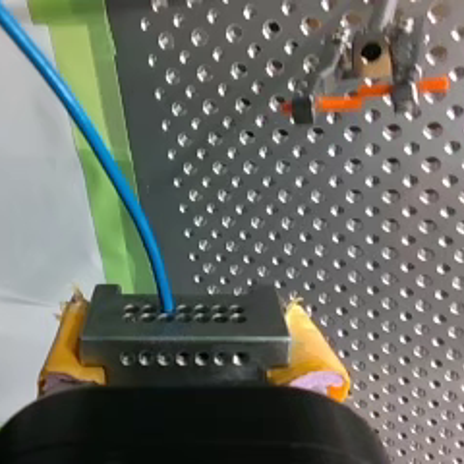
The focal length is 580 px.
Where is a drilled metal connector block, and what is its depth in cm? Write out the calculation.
Pixel: (213, 343)
Edges: (82, 335), (289, 335)
Span in pixels = 289 − 82 = 207 px
Physical span ≈ 4.0 cm
Depth = focal length × physical span / span in pixels = 580 × 4.0 / 207 = 11.2 cm
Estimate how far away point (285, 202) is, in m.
0.364
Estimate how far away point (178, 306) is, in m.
0.120
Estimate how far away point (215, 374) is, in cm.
11.2
